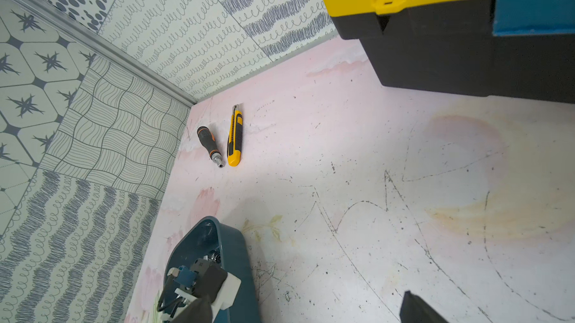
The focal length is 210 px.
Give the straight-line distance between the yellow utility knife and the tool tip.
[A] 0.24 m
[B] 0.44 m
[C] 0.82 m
B
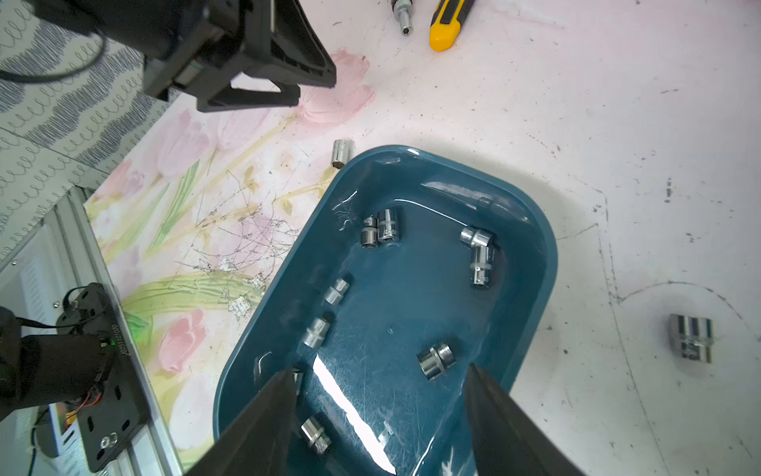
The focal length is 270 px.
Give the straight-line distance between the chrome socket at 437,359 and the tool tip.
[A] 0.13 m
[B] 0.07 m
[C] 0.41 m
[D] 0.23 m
A
